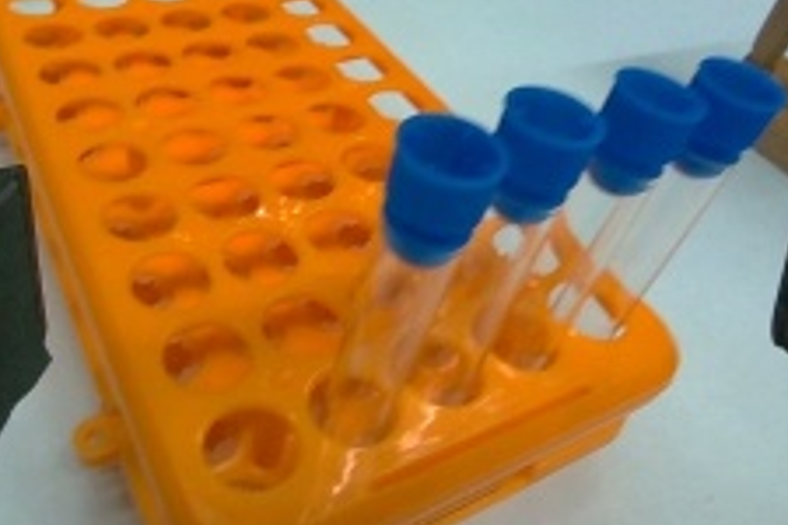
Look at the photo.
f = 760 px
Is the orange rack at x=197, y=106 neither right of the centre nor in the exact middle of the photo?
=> yes
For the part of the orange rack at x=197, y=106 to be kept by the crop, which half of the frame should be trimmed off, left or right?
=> right
